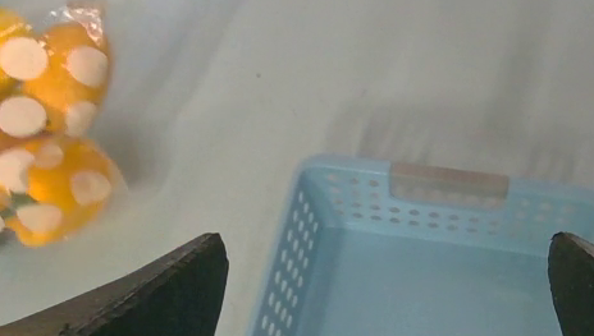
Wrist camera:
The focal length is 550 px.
Quick one: the point at (68, 88) or the point at (138, 79), which is farther out from the camera? The point at (138, 79).
how far is it the point at (174, 281) to the point at (138, 79)
No need to be exact. Say it as you would aloud. Forty-eight centimetres.
the depth at the point at (174, 281)? No need to be exact. Say it as you would aloud. Twelve centimetres.
